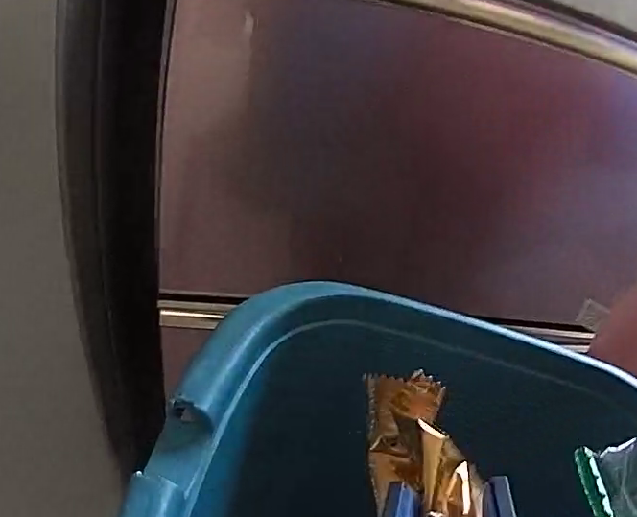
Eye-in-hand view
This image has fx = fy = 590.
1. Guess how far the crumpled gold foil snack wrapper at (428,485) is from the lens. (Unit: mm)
124 mm
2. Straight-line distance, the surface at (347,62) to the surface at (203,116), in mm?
117 mm
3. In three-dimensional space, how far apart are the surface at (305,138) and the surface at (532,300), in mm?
300 mm
